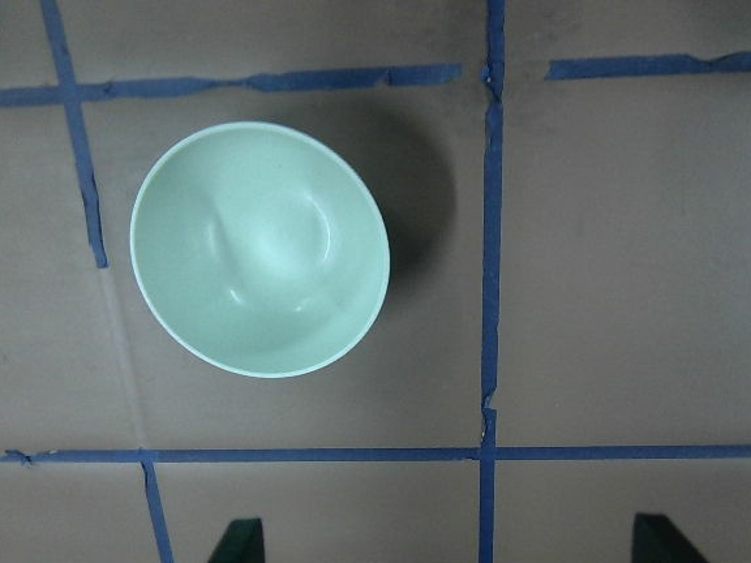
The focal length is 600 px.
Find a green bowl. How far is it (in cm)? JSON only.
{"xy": [260, 246], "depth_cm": 36.0}
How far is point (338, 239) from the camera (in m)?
0.350
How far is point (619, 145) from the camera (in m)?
0.332
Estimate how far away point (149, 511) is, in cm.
43.9
